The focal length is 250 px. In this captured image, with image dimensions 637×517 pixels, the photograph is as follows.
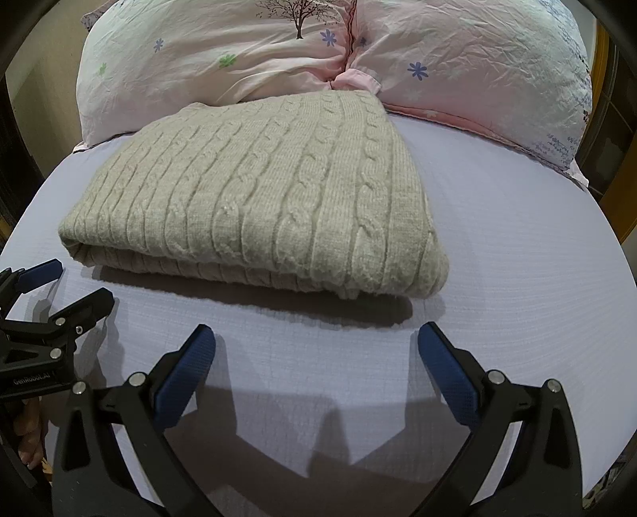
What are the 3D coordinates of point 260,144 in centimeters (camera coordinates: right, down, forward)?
(-3.0, -5.9, 11.5)

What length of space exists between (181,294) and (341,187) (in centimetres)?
9.9

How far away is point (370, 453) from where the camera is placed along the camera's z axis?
75 mm

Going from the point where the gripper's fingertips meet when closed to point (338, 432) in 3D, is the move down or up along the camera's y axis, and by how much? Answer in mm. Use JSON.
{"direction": "down", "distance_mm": 35}

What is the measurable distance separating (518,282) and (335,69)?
0.309 metres

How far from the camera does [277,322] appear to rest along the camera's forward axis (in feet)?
0.363

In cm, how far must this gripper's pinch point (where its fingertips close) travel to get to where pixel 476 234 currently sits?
12.6

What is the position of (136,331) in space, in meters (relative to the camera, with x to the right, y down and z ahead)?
(-0.100, 0.041, 0.103)

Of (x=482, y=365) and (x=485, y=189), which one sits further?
(x=485, y=189)

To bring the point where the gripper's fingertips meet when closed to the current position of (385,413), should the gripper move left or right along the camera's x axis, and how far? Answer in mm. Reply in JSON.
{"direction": "right", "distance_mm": 27}

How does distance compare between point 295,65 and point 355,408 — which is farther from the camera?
point 295,65

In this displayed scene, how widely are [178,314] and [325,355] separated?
3.06 inches

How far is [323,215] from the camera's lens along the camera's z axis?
8.5 centimetres

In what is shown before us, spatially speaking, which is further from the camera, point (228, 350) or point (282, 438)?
point (228, 350)

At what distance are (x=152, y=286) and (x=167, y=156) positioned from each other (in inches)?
3.06

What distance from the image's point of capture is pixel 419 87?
9.12 inches

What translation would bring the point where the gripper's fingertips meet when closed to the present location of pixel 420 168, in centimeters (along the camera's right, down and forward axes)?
(8.8, -11.5, 6.2)

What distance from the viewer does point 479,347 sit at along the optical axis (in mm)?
102

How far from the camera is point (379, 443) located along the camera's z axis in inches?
3.07

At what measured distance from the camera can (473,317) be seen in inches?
4.42

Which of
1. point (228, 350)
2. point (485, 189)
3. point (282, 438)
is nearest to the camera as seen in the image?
point (282, 438)

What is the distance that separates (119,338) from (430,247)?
16.1cm

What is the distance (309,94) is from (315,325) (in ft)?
0.593

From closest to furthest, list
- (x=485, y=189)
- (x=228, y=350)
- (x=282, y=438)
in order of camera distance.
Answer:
(x=282, y=438) → (x=228, y=350) → (x=485, y=189)

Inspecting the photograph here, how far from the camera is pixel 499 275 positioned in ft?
0.420

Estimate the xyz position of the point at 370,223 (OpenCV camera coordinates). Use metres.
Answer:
(0.018, -0.012, 0.084)

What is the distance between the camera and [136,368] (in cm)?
9.1
